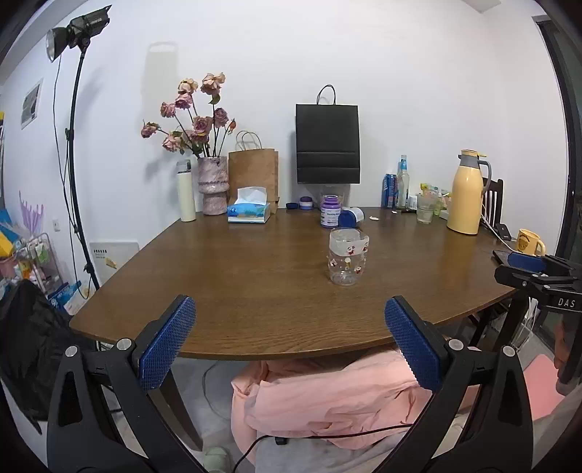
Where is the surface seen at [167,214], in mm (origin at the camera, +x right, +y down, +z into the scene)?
(-572, -82, 954)

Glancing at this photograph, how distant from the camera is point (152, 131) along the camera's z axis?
2.257ft

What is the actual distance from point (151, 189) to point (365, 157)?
3.298ft

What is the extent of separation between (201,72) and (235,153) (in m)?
0.432

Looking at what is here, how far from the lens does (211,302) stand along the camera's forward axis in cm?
34.1

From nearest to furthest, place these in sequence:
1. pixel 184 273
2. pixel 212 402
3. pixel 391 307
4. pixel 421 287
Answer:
1. pixel 391 307
2. pixel 421 287
3. pixel 184 273
4. pixel 212 402

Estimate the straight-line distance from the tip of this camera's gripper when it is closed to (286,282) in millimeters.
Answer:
278

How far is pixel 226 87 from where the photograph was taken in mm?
793

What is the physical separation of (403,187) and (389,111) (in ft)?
1.218

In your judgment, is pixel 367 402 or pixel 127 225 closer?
pixel 367 402

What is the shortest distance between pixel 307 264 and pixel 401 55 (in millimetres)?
1129

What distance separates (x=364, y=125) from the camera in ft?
2.921

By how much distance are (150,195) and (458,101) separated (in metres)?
1.715

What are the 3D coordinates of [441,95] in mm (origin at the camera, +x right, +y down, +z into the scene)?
(818, -730, 830)

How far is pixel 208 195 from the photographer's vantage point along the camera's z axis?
0.847 m

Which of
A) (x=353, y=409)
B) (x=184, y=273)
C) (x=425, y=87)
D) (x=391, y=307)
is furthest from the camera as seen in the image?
(x=425, y=87)

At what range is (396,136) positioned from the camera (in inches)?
35.87

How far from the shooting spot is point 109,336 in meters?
0.228

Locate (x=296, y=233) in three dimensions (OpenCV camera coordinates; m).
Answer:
(0.022, 0.006, 0.651)

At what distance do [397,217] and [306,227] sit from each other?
1.301 ft

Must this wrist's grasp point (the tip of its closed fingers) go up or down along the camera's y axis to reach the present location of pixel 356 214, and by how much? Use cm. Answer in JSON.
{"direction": "up", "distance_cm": 8.7}

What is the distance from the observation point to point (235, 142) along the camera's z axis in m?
0.881

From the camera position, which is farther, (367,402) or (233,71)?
(233,71)

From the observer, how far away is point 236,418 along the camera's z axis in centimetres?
27.0

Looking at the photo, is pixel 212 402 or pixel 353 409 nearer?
pixel 353 409

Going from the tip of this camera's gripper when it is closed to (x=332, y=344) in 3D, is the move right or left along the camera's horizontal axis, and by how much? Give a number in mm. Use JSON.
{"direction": "right", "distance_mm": 56}

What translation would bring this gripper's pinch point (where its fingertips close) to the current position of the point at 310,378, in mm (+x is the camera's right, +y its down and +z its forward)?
(29, 157, 116)
